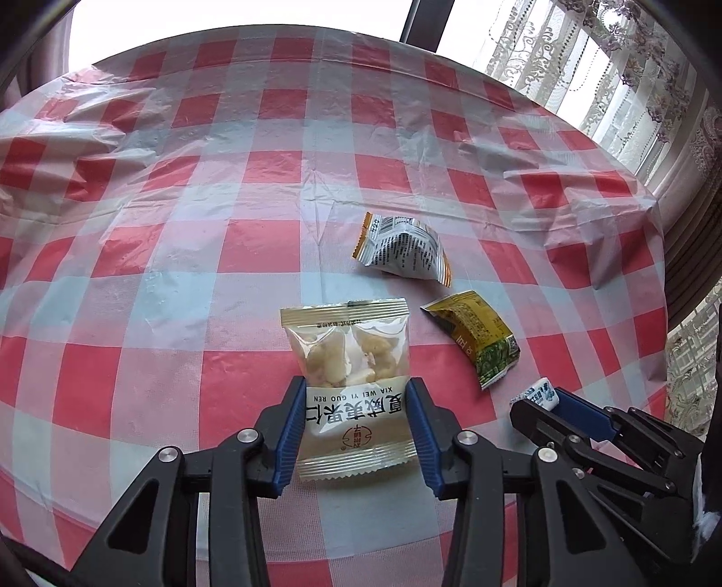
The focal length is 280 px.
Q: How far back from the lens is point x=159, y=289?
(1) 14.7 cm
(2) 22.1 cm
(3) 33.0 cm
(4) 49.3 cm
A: (1)
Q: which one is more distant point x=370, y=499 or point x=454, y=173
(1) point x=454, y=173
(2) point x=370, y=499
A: (1)
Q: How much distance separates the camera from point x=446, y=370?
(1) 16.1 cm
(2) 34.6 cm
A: (1)
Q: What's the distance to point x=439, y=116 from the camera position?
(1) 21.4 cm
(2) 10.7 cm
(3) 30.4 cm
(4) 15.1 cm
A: (3)
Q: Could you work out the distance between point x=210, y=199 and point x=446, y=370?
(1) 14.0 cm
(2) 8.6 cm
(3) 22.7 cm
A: (3)
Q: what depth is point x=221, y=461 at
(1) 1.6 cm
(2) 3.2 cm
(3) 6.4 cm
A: (3)
